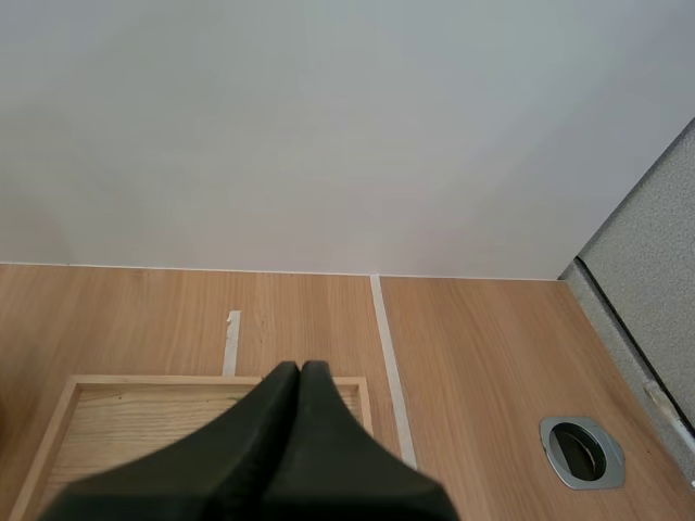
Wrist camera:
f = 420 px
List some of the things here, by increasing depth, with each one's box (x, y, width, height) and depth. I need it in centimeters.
- wooden tray: [10, 376, 361, 145]; 34.7 cm
- metal ring plate: [540, 417, 86, 73]; 39.1 cm

